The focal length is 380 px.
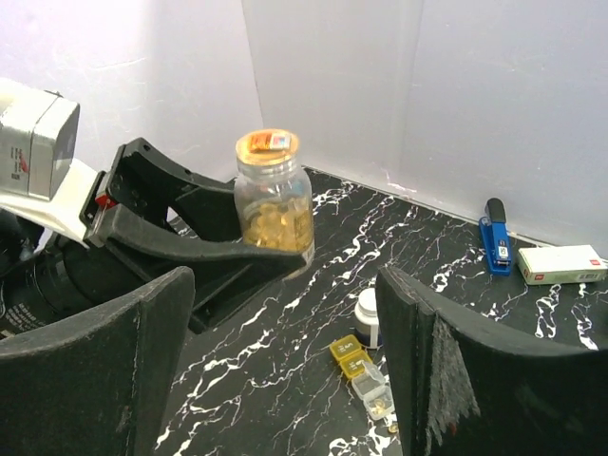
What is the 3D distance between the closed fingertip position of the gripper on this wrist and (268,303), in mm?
498

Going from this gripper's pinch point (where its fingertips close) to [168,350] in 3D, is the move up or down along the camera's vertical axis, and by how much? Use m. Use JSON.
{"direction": "down", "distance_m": 0.021}

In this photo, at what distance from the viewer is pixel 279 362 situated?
1.796ft

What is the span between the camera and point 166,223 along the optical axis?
0.860 ft

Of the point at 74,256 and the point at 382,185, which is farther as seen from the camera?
the point at 382,185

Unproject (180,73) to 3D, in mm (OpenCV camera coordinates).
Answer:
(-257, -328, 770)

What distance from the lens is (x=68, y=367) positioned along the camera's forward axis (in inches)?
2.63

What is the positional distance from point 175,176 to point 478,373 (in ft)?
0.768

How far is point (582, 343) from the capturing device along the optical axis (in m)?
0.525

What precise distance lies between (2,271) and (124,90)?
57.1 cm

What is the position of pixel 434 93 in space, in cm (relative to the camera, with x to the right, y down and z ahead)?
(24.0, -25.5, 68.7)

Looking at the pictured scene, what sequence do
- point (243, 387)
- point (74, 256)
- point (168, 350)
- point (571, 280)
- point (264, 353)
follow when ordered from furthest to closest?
point (571, 280), point (264, 353), point (243, 387), point (74, 256), point (168, 350)

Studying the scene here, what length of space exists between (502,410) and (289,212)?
181 millimetres

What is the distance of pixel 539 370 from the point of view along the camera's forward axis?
5.1 centimetres

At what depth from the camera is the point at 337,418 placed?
1.575 feet

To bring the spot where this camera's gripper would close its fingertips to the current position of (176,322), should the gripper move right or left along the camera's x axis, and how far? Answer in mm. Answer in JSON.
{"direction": "left", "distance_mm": 35}

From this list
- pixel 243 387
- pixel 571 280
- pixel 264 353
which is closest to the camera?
pixel 243 387

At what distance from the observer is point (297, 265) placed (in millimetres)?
249

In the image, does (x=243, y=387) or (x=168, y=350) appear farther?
(x=243, y=387)

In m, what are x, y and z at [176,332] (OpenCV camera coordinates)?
(-0.044, 0.034, 0.126)

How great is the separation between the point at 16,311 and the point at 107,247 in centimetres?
10.5

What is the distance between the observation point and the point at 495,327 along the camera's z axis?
0.278ft

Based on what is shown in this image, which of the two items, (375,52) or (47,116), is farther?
(375,52)

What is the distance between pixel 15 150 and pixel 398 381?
0.192m

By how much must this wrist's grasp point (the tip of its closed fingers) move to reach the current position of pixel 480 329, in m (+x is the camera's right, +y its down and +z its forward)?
(0.046, 0.005, -0.068)

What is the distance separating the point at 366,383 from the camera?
1.657 feet

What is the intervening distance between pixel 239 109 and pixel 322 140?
221 millimetres
